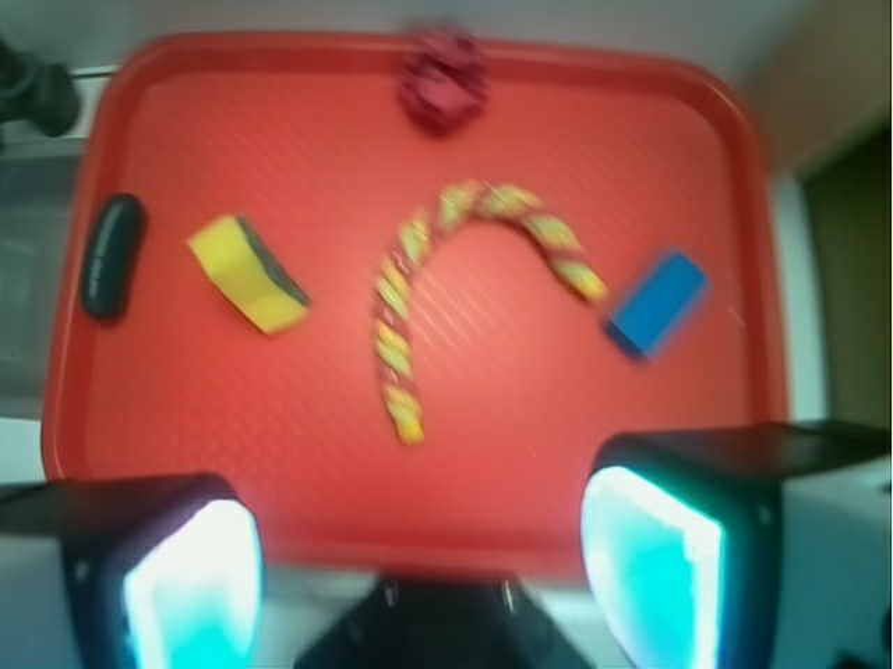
Verify: width of the green sponge @ column 251, row 273 > 0.049 m? -> Nope
Compute the real length of the green sponge @ column 251, row 273. -> I'd put the green sponge @ column 251, row 273 at 0.07 m.
When you look at this photo, can you tell me which of the two, the hook @ column 394, row 293 or the green sponge @ column 251, row 273, is positioned farther away from the camera that took it? -> It's the hook.
